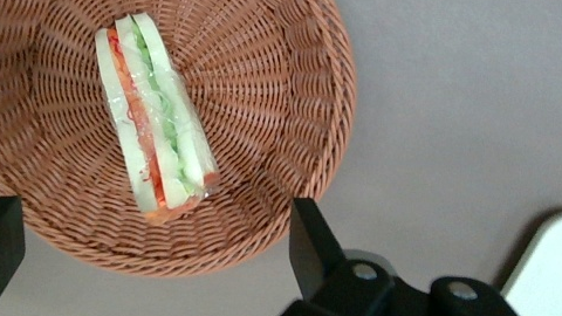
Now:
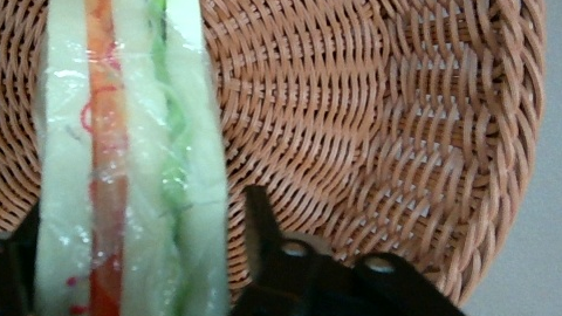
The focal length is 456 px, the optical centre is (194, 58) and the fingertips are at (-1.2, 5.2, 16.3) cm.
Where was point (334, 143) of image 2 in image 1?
[265, 119]
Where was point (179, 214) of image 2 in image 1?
[172, 139]
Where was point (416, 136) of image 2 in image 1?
[304, 114]
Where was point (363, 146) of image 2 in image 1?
[281, 120]
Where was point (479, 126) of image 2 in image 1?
[327, 107]
